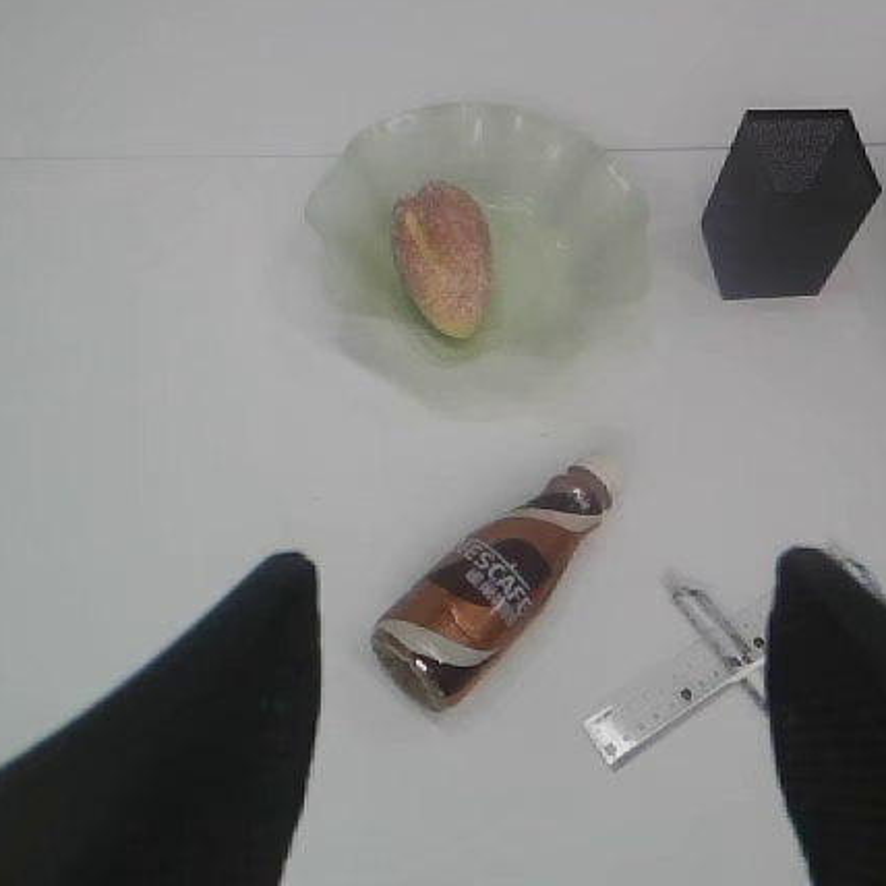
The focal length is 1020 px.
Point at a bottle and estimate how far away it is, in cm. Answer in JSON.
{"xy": [466, 611], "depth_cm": 50.3}
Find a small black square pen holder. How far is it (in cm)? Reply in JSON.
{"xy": [787, 232], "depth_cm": 64.6}
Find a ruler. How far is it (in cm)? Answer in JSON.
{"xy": [644, 709], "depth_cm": 54.5}
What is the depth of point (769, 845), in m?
0.517
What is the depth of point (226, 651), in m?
0.093
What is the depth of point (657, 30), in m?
0.843
